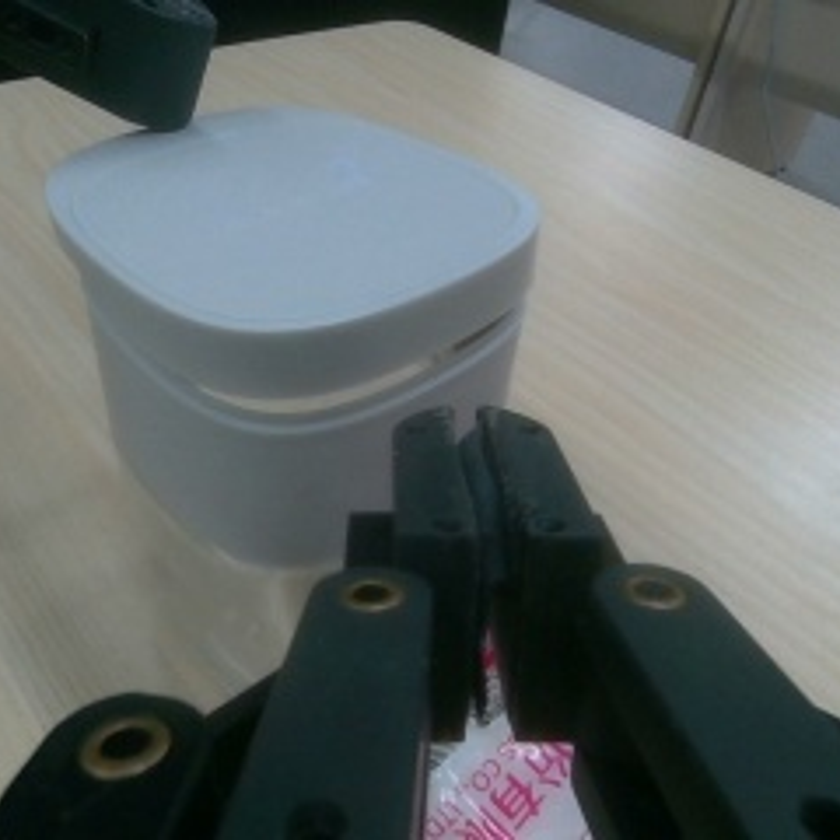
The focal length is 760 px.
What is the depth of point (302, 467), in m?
0.12
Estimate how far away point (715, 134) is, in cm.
168.9
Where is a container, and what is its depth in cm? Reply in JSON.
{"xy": [285, 264], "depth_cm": 12.7}
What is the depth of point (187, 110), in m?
0.16
